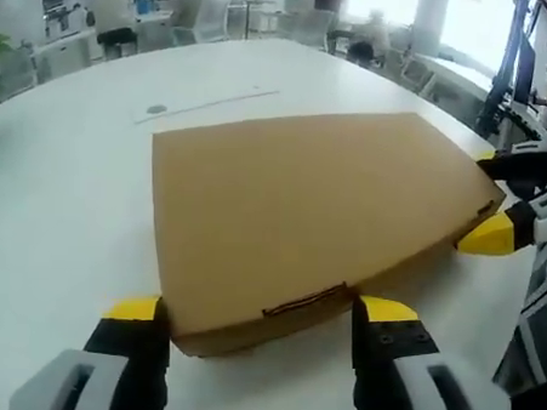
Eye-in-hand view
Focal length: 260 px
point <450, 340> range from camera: 172 mm
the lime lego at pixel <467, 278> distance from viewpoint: not in view
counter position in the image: <60, 221>
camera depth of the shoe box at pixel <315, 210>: 138 mm
